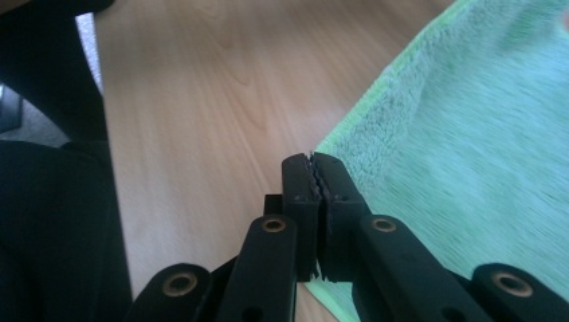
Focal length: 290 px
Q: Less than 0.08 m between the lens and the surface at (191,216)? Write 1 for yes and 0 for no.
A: 0
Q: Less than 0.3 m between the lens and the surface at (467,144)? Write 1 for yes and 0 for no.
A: 1
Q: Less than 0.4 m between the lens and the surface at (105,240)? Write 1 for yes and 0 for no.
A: 1
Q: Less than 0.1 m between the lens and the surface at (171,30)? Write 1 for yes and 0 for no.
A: 0
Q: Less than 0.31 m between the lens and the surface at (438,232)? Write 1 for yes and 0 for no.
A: 1
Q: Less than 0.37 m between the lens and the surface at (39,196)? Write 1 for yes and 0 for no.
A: 1
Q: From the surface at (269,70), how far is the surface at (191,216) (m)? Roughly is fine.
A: 0.11
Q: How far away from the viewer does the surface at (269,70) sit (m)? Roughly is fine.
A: 0.21
